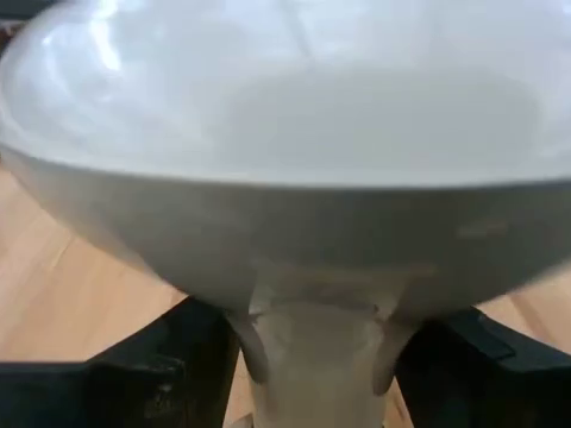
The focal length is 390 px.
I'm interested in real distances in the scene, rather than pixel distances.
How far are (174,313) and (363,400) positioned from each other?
4.4 cm

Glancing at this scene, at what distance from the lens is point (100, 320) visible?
227mm

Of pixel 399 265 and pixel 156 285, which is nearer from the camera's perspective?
pixel 399 265

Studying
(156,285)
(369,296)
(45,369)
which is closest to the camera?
(45,369)

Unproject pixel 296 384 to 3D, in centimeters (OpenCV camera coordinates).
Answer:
(0.2, 3.4, 7.6)

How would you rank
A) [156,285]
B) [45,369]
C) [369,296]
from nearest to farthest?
[45,369], [369,296], [156,285]

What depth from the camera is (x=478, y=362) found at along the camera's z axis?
0.061 meters

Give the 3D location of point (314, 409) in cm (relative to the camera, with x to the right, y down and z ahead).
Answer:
(0.6, 4.1, 8.0)

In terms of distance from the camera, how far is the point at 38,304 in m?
0.235

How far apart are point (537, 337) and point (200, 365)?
0.784 feet

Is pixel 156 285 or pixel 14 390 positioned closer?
pixel 14 390

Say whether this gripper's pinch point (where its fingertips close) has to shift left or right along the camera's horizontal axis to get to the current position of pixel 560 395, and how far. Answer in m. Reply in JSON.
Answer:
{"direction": "right", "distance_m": 0.024}

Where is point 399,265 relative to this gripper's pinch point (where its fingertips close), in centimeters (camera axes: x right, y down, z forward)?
(0.7, -1.3, -5.6)

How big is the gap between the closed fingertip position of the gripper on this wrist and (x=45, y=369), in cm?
8.1

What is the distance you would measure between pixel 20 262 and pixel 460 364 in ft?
0.962

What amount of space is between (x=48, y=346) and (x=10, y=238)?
0.389ft

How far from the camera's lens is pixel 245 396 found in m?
0.194

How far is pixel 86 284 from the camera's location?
0.821 feet

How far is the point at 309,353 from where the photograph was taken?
0.228ft

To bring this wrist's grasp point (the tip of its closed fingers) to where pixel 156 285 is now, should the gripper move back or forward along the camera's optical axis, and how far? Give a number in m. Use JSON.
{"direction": "forward", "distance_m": 0.142}

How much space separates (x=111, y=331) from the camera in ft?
0.726

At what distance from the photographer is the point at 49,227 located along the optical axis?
0.297 metres

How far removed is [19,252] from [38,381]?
0.293 metres

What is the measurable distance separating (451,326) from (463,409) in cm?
1.4

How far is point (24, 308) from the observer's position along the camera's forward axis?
0.232m

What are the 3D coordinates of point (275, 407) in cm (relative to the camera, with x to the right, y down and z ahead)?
(-0.2, 4.1, 8.1)
